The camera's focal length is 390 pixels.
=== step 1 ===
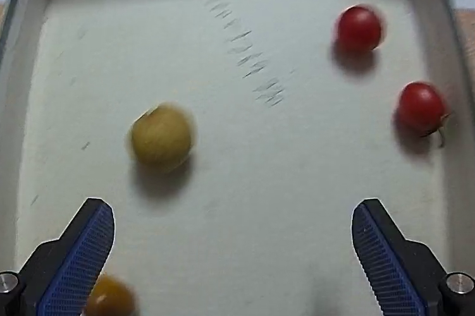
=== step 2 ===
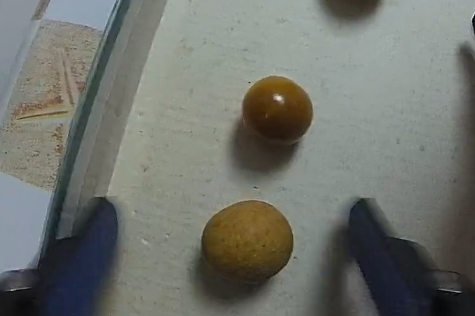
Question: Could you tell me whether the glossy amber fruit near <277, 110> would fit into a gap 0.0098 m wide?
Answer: no

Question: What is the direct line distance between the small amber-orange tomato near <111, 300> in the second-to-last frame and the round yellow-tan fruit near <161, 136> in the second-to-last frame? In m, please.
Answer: Approximately 0.067 m.

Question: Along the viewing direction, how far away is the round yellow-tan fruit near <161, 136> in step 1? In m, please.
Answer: It's 0.144 m away.

